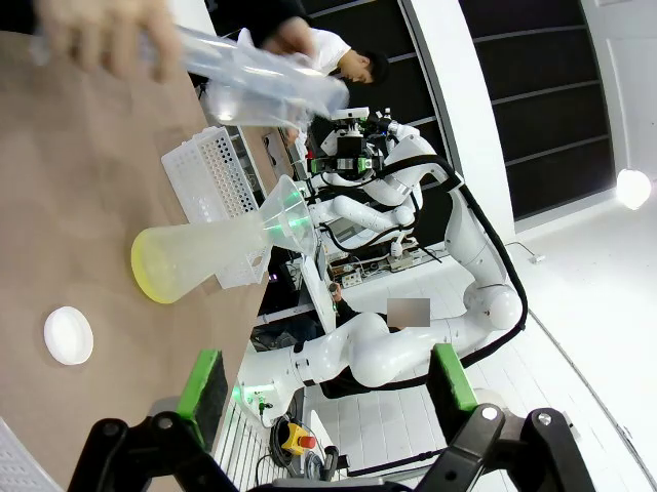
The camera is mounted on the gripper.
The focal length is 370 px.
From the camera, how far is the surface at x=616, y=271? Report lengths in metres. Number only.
3.26
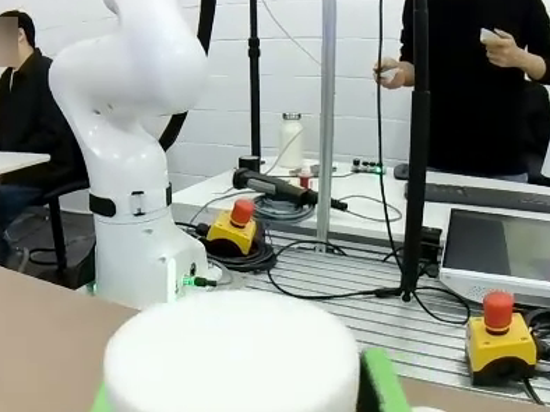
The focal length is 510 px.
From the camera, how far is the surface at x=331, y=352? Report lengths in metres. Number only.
0.10
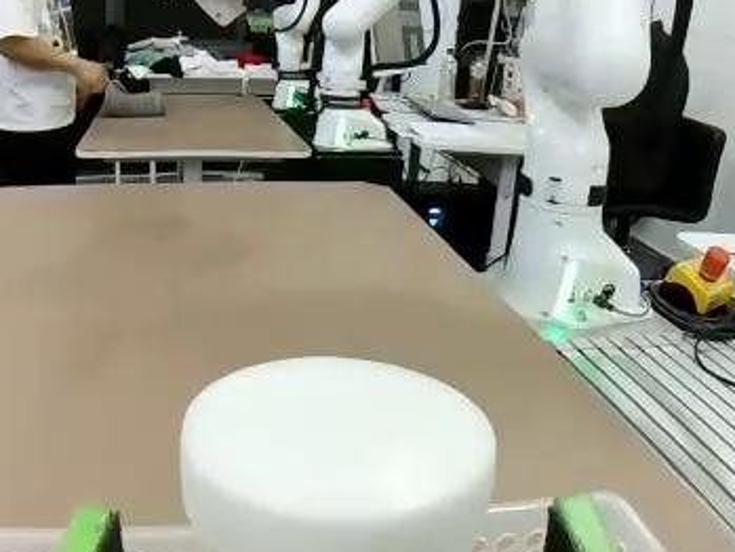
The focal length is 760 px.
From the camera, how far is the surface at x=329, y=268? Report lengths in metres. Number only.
0.73
